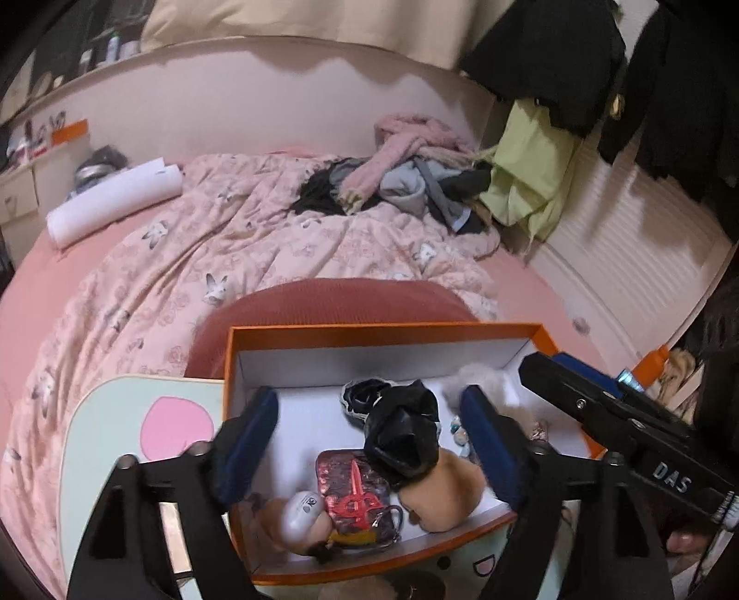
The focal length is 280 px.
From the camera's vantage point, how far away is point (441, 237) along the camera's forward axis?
77.9 cm

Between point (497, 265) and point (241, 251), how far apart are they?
73.3cm

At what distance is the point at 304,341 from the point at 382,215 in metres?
0.603

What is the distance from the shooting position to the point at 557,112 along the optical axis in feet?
1.703

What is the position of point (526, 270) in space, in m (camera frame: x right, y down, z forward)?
(0.541, -0.146, 0.867)

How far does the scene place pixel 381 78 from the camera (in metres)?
0.834

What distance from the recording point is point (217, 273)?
42.5 cm

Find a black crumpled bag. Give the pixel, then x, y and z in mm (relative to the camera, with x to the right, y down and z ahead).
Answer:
[402,434], at (15, 56, 122)

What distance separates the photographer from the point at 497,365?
23.7cm

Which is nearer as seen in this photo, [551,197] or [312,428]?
[312,428]

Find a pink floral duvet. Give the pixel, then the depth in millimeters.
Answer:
(259, 222), 624 millimeters

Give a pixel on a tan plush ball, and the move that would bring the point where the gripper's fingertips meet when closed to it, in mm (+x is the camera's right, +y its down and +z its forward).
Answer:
(444, 494), offset (42, 66, 0)

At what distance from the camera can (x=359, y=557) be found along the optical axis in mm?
110

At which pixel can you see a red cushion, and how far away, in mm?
(342, 300), 259 mm

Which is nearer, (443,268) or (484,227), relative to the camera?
(443,268)

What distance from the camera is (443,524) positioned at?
4.76 inches

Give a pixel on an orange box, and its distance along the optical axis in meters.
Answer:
(384,333), 0.167 meters

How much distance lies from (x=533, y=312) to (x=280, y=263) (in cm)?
64.8

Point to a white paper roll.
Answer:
[116, 203]

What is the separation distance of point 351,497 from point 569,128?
906mm

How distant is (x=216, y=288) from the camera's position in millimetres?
402

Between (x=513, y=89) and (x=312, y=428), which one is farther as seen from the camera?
(x=513, y=89)

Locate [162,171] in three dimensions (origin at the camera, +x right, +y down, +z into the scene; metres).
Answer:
(-0.666, -0.456, 0.653)
